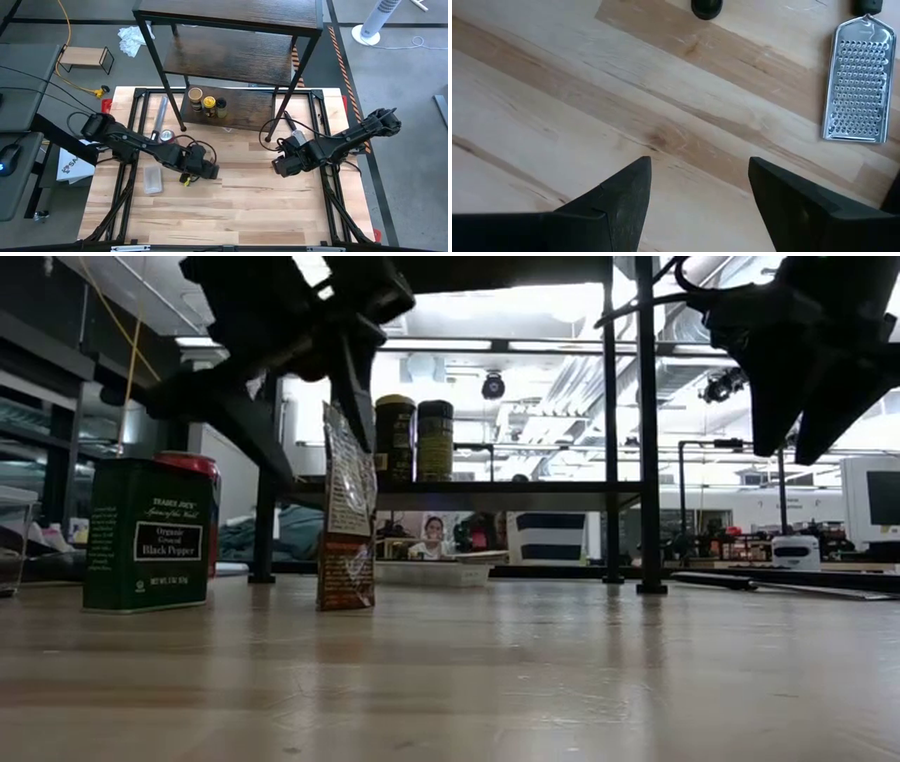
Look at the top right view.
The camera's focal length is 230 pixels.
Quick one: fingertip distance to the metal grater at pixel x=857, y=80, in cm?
19.6 cm away.

